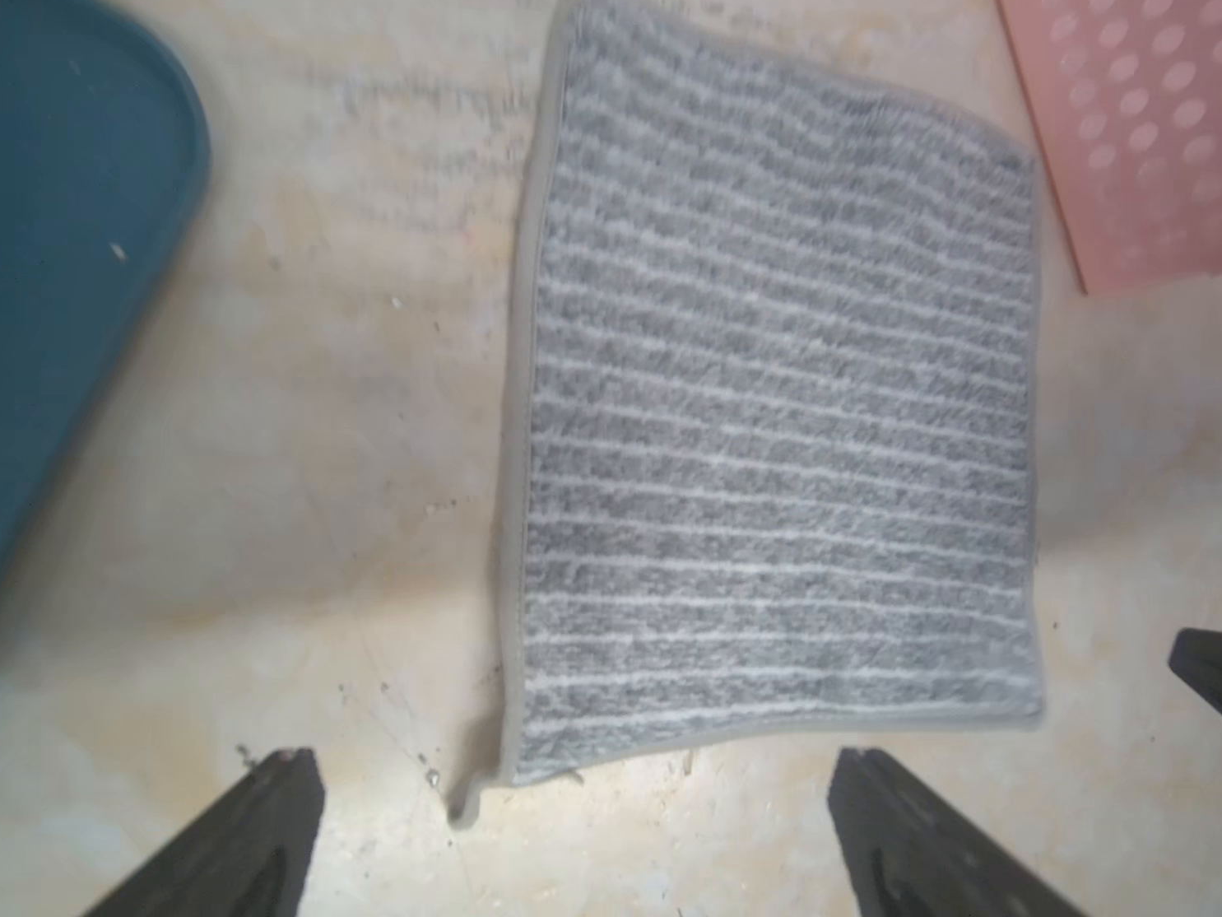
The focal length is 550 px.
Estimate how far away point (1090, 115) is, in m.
0.244
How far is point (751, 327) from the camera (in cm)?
20.8
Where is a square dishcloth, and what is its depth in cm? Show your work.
Location: (768, 496)
Edges: (766, 731), (789, 58)
Size in pixels = √((789 - 766)² + (731 - 58)²) = 673 px
Real size ≈ 24.9 cm
Distance = focal length × real size / size in pixels = 550 × 24.9 / 673 = 20.3 cm
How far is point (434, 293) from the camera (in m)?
0.180
